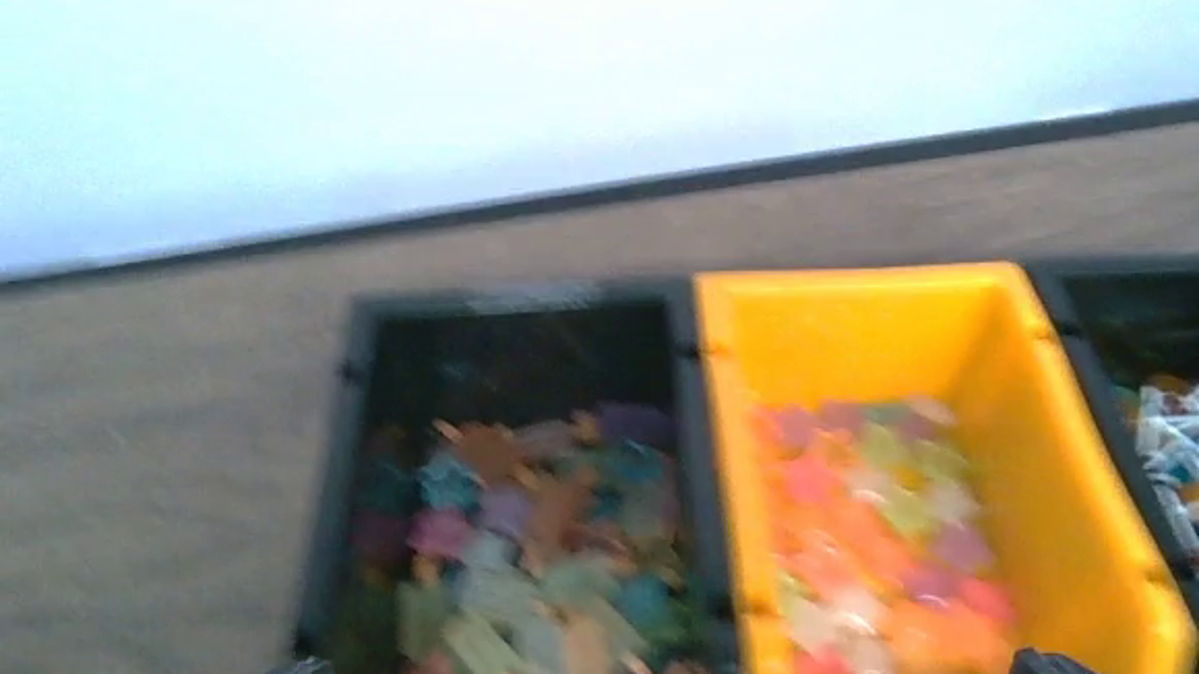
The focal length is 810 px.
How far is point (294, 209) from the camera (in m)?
0.425
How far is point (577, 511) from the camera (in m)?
0.305
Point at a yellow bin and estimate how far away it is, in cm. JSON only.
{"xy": [869, 311], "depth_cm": 29.4}
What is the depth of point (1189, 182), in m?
0.442
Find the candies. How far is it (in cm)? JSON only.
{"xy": [889, 528], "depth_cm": 31.1}
